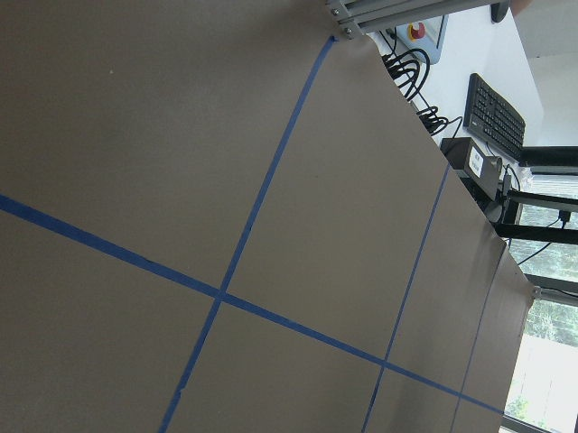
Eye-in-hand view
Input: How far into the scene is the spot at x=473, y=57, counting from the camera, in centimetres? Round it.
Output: In camera coordinates, the spot at x=473, y=57 has a depth of 105 cm.
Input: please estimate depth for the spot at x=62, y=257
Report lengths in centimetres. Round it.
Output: Seen from the camera, the spot at x=62, y=257 lies at a depth of 34 cm.
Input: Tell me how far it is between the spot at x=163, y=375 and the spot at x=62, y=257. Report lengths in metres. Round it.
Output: The distance separating the spot at x=163, y=375 and the spot at x=62, y=257 is roughly 0.16 m.
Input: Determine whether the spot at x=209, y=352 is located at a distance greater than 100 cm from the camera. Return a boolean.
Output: false
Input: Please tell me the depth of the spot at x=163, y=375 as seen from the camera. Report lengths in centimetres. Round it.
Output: The depth of the spot at x=163, y=375 is 42 cm.
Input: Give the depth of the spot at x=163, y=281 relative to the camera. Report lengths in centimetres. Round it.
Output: The estimated depth of the spot at x=163, y=281 from the camera is 40 cm.
